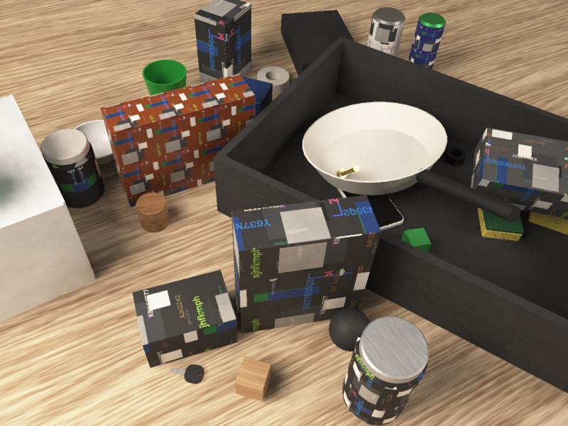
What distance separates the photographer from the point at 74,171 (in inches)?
31.08

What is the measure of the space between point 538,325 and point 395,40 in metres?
0.655

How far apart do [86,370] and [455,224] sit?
0.594 m

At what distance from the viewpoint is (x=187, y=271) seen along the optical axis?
785 mm

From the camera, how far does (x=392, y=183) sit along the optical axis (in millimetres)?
815

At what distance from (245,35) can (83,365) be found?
671 mm

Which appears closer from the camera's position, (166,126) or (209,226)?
(166,126)

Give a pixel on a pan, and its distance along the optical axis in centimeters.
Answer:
[388,153], 92.4 centimeters

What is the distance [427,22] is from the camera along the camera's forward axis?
1.021 metres

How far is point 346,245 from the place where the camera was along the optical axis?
61.1cm

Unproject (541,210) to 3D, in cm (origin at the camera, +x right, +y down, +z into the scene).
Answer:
(38.7, -0.4, 79.7)

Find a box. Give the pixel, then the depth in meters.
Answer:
[176,135], 0.796 meters

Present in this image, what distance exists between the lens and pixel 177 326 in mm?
653

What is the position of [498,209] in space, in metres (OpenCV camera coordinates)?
(0.281, -0.004, 0.695)

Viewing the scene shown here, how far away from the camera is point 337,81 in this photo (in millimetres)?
1057

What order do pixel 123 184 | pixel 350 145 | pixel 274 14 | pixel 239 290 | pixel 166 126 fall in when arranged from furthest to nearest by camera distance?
pixel 274 14 > pixel 350 145 > pixel 123 184 > pixel 166 126 > pixel 239 290

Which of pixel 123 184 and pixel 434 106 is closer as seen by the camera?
pixel 123 184

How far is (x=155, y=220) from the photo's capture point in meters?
0.808

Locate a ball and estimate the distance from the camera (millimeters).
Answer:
(347,327), 677 millimeters

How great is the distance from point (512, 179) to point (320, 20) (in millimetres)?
613
